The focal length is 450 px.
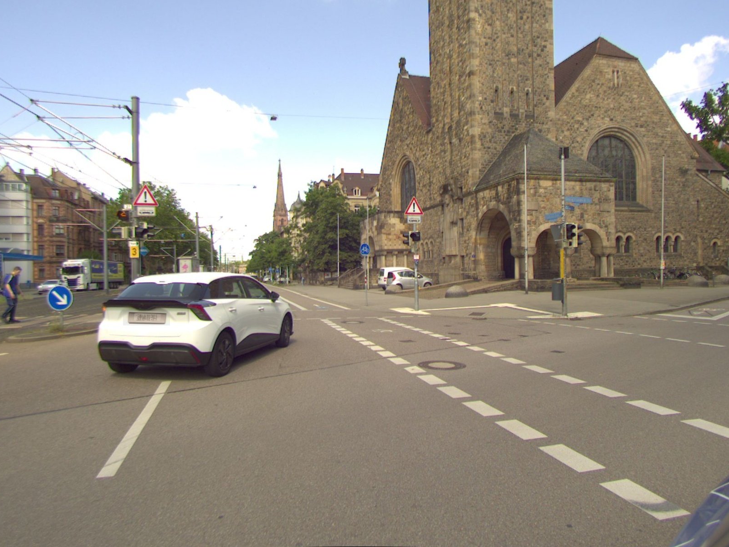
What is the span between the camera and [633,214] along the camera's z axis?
124 ft

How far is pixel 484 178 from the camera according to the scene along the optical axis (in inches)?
1246

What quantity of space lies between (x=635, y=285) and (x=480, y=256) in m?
9.59

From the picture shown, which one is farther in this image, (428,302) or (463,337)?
(428,302)

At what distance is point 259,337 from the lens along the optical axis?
7909mm

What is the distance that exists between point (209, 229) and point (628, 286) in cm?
4505

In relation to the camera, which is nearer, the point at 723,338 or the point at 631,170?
the point at 723,338

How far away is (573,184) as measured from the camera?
27.8 meters

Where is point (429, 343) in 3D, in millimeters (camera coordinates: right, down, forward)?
(1356, 1393, 9464)

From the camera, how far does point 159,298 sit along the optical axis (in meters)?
6.32

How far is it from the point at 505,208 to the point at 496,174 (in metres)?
2.73

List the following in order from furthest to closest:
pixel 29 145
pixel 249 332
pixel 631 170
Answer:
pixel 631 170, pixel 29 145, pixel 249 332

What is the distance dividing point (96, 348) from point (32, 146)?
13.6 m

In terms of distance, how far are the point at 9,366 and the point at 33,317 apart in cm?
1074

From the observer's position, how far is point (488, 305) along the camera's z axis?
19.6 metres

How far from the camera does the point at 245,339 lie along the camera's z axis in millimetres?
7367

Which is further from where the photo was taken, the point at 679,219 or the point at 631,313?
the point at 679,219

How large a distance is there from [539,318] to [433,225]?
24034 millimetres

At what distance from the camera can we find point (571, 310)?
17.0 m

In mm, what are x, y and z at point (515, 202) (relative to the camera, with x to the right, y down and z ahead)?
(9088, -4154, 27312)

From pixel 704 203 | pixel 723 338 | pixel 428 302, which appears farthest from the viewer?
pixel 704 203

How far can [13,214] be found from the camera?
77.9 metres

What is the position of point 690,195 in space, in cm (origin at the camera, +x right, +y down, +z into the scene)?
(2838, -651, 3948)
